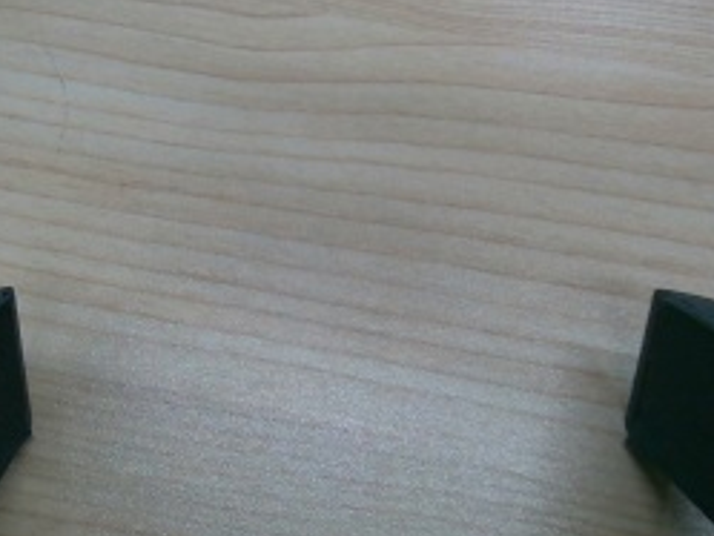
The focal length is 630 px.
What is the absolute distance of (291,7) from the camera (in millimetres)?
179

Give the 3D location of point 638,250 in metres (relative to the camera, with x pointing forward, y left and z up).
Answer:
(0.157, -0.065, 0.004)

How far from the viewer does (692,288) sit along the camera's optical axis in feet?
0.508

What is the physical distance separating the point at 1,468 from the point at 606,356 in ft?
0.397

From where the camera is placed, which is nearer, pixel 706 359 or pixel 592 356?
pixel 706 359

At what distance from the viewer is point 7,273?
133 millimetres

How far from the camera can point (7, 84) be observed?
0.509ft

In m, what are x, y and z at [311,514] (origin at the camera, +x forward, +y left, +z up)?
(0.121, 0.009, -0.048)

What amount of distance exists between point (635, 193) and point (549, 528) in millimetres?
85

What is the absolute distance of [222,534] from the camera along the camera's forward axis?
0.117m

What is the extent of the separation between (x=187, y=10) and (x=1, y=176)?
0.235 feet

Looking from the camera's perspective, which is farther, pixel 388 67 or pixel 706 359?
pixel 388 67

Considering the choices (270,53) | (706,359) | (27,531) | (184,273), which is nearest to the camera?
(706,359)

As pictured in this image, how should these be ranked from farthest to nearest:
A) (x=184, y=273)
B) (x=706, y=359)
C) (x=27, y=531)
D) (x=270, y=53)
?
(x=270, y=53) > (x=184, y=273) > (x=27, y=531) > (x=706, y=359)

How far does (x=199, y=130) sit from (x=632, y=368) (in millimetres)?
115

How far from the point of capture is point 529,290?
5.84 inches

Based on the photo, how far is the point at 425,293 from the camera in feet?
0.474

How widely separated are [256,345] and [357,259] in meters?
0.031

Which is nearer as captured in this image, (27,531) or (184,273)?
(27,531)

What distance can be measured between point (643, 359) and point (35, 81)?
15.5cm

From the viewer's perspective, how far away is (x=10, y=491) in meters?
0.113

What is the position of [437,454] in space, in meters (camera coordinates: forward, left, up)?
(0.129, -0.016, -0.038)

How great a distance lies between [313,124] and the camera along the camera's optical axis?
0.162m
